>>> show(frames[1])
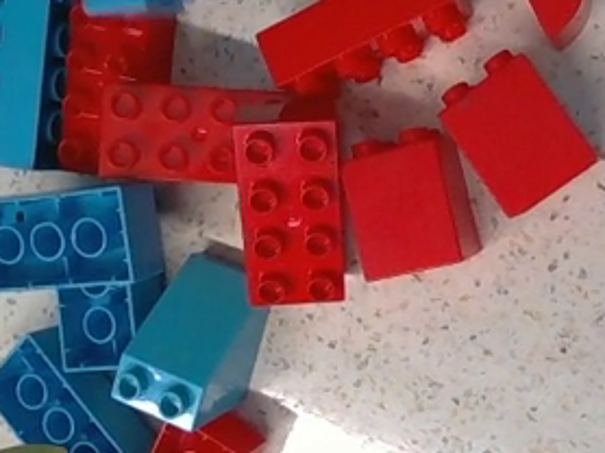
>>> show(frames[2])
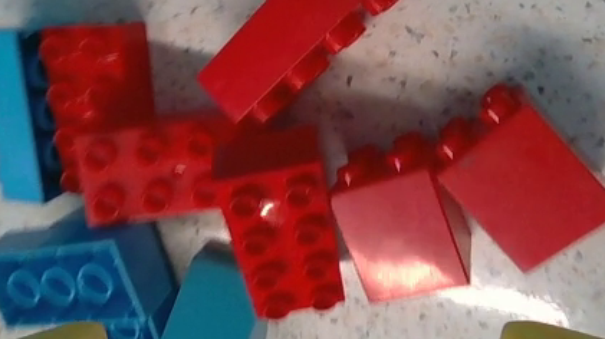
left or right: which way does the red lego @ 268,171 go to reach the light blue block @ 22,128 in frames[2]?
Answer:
left
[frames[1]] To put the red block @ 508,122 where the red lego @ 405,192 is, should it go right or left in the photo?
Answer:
left
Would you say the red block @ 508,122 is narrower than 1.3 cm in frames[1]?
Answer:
No.
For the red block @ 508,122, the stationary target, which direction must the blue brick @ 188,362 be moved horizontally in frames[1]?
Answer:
right
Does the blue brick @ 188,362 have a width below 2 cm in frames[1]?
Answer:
No.
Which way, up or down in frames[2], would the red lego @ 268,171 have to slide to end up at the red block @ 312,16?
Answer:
up
